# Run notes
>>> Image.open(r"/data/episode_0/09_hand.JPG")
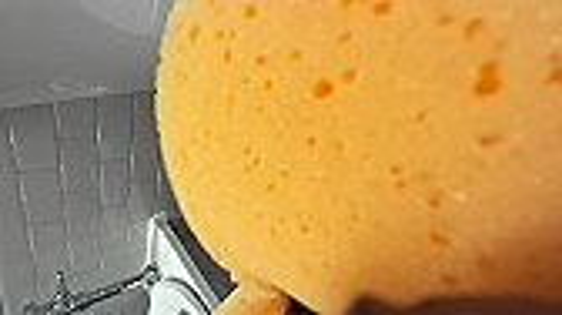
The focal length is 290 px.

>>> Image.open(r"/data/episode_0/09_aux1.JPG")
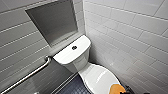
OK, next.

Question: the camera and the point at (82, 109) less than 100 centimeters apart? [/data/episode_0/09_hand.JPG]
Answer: yes

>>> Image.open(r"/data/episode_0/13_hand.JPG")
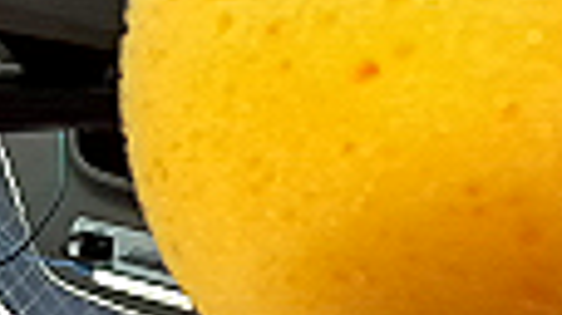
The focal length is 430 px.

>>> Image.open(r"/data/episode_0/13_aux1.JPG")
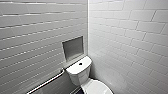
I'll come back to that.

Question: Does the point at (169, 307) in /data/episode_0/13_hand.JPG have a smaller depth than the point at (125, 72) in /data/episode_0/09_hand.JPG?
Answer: yes

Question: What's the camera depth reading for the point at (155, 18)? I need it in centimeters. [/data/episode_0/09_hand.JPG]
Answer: around 52.9 centimeters

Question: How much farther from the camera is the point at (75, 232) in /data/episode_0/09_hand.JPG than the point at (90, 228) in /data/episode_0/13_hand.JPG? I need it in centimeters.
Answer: 36.0 centimeters

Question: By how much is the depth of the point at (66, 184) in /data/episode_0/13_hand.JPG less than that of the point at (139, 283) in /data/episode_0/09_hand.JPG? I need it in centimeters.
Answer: 44.9 centimeters

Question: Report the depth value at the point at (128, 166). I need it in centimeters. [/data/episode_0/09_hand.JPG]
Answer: around 80.1 centimeters

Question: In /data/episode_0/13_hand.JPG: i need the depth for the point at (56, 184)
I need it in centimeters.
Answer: around 46.4 centimeters

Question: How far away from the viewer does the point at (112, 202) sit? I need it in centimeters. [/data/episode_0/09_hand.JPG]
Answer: around 83.0 centimeters

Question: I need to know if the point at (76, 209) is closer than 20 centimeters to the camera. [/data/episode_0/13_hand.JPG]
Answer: no

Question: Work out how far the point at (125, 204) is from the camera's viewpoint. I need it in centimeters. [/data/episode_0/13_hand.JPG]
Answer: around 43.8 centimeters

